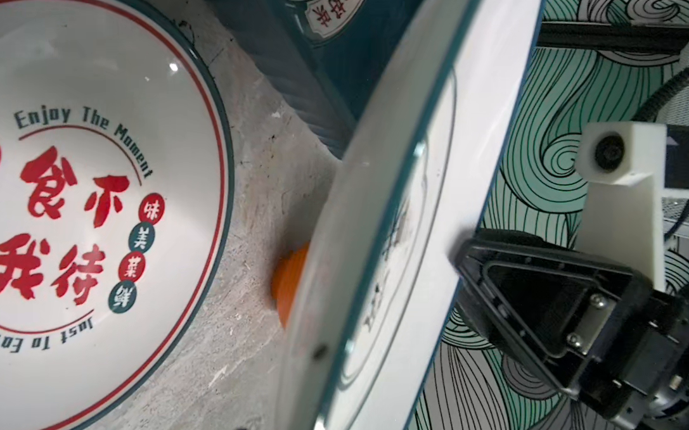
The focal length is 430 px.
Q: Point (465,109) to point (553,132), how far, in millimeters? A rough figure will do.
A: About 787 mm, straight-line.
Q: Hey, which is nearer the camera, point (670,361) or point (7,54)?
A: Point (7,54) is nearer.
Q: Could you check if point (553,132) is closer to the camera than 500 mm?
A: no
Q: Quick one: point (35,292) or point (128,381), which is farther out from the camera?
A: It would be point (128,381).
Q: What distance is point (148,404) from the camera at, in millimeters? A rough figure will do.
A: 273 mm, roughly.
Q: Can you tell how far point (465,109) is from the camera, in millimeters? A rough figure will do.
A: I'd estimate 160 mm.
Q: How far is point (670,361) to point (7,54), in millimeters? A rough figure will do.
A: Estimated: 318 mm.
